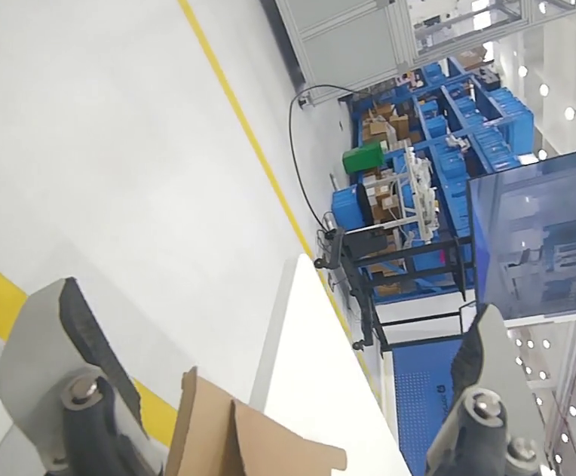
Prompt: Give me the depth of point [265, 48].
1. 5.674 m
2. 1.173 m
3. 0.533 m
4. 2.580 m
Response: 4

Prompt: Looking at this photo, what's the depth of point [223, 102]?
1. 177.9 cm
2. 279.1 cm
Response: 1

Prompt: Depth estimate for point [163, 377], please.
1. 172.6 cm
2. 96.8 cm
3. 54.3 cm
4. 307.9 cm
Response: 2

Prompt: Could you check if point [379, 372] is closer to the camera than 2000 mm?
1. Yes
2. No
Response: 2

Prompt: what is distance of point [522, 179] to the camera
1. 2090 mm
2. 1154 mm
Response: 1

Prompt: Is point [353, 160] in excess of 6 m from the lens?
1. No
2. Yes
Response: 1

